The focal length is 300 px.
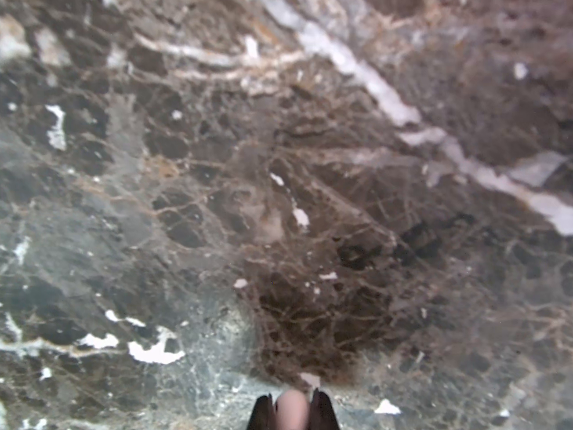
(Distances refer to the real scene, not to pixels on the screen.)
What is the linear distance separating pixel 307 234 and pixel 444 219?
0.132 ft

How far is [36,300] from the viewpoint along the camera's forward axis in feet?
0.350

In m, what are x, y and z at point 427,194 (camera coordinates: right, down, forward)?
(0.041, -0.005, 0.086)

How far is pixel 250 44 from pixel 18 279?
0.365 feet

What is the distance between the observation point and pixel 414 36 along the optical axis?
0.263ft

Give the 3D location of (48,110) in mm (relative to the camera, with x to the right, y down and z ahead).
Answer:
(-73, -30, 94)

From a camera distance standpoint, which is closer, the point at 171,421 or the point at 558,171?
the point at 558,171

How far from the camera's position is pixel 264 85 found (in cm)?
8.6

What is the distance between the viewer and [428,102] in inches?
3.24

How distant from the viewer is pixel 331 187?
0.291 ft

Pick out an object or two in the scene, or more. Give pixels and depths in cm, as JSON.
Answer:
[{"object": "pale pinkish earbud", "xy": [292, 414], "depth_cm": 8.9}]

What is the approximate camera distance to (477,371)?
9.3cm

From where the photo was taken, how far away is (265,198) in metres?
0.091

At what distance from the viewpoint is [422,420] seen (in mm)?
98

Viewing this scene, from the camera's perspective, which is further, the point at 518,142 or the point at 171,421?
the point at 171,421

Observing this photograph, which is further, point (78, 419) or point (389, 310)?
point (78, 419)

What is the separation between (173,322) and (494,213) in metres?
0.107

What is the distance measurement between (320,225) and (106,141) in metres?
0.070
